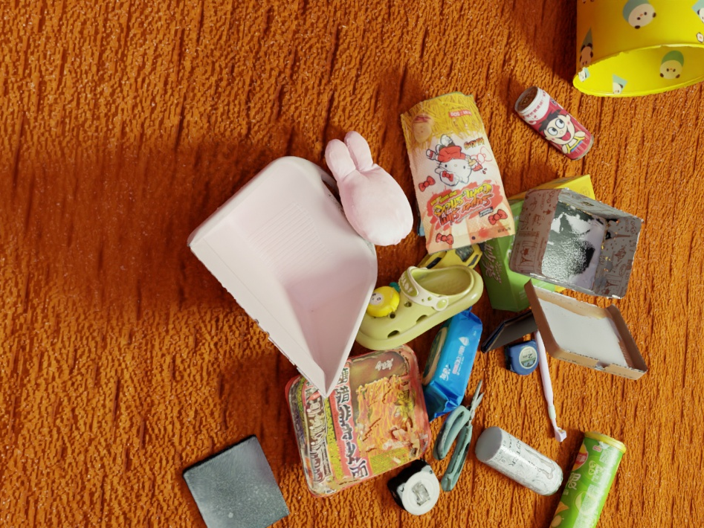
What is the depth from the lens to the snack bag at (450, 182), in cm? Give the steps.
Edge pixels: (437, 96), (472, 244)
Actual size across the view ≈ 21.1 cm
Size in pixels = √((472 - 437)² + (244 - 96)²) = 152 px
Focal length ≈ 680 px
Depth = focal length · actual size / size in pixels = 680 · 21.1 / 152 = 94.4 cm
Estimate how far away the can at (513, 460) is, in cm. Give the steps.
Edge pixels: (478, 437), (561, 484)
Actual size across the view ≈ 14.8 cm
Size in pixels = √((561 - 478)² + (484 - 437)²) = 95 px
Depth = focal length · actual size / size in pixels = 680 · 14.8 / 95 = 105.9 cm
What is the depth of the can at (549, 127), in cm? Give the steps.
Edge pixels: (521, 93), (587, 152)
Actual size across the view ≈ 14.0 cm
Size in pixels = √((587 - 521)² + (152 - 93)²) = 89 px
Depth = focal length · actual size / size in pixels = 680 · 14.0 / 89 = 107.0 cm
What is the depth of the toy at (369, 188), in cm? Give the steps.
Edge pixels: (345, 134), (399, 242)
Actual size across the view ≈ 16.0 cm
Size in pixels = √((399 - 345)² + (242 - 134)²) = 121 px
Depth = focal length · actual size / size in pixels = 680 · 16.0 / 121 = 89.9 cm
